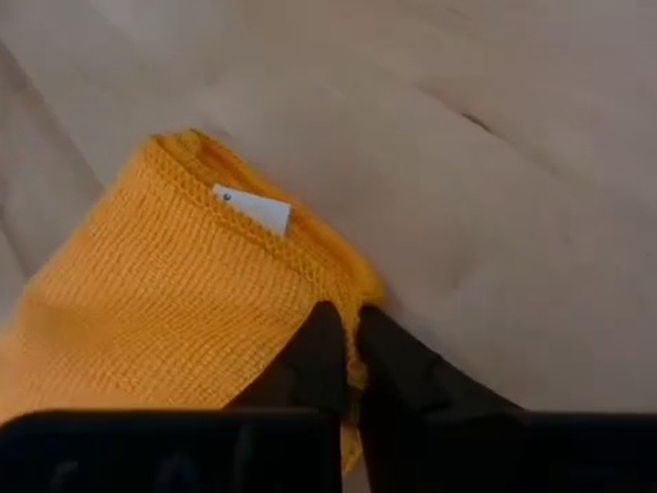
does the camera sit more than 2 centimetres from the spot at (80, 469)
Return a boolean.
true
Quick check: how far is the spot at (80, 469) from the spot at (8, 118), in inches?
Estimated: 8.1 inches.
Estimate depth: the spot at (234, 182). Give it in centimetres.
12.7 centimetres, roughly.
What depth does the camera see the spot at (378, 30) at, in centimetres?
12.9 centimetres or so.
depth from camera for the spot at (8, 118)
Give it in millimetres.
About 185 millimetres from the camera.
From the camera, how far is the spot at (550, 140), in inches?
It's about 4.0 inches away.
